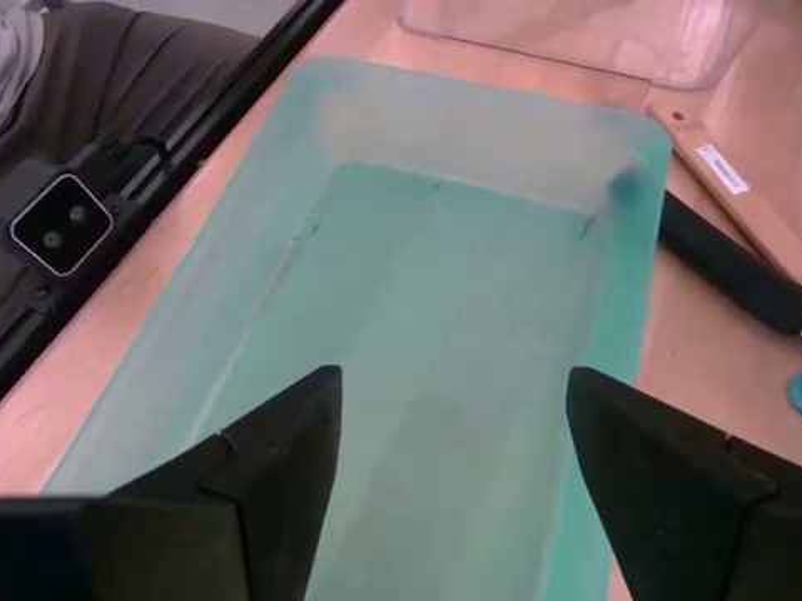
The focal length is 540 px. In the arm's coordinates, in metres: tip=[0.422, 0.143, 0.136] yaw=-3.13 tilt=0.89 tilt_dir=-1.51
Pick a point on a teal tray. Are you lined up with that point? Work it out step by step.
Teal tray: pixel (430, 266)
Where the gripper would land if it went straight down: (453, 509)
Offset right in the picture ~ -0.009 m
Offset up in the picture ~ 0.126 m
Picture right, in the arm's axes = (cos(yaw), sin(yaw)) = (cos(-3.13), sin(-3.13)) = (-1.000, -0.012)
Picture up, in the arm's axes = (-sin(yaw), cos(yaw)) = (0.012, -1.000)
Move = offset right * picture right + offset up * picture up = -0.009 * (-1.000, -0.012) + 0.126 * (0.012, -1.000) = (0.011, -0.126) m
Goal = tip + move = (0.422, 0.143) + (0.011, -0.126) = (0.433, 0.017) m
Distance to move = sqrt(0.011**2 + (-0.126)**2) = 0.126 m
Lined up (within 0.02 m)? 0.126 >= 0.02, so no
